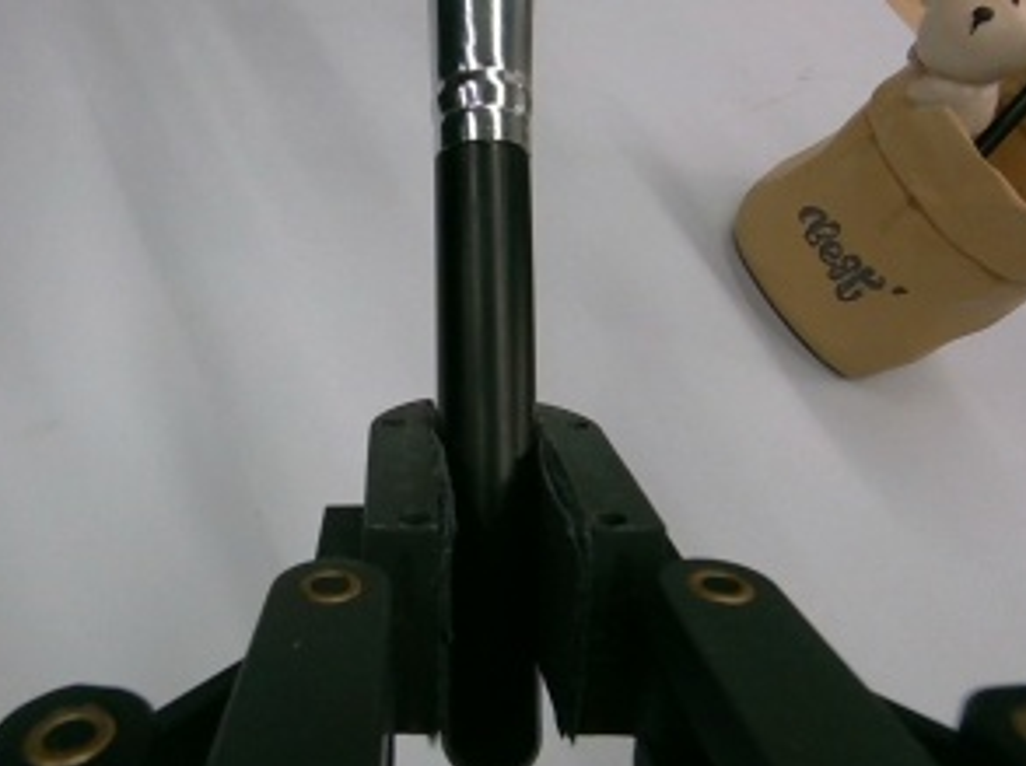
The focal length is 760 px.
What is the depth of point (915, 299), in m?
0.219
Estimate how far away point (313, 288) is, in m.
0.213
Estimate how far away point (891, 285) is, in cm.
22.1
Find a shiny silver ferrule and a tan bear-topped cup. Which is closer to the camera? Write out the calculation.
Shiny silver ferrule: pixel (498, 85), depth ≈ 7.9 cm
Tan bear-topped cup: pixel (905, 236), depth ≈ 21.2 cm
Depths: 7.9 < 21.2
Closer to the camera: shiny silver ferrule
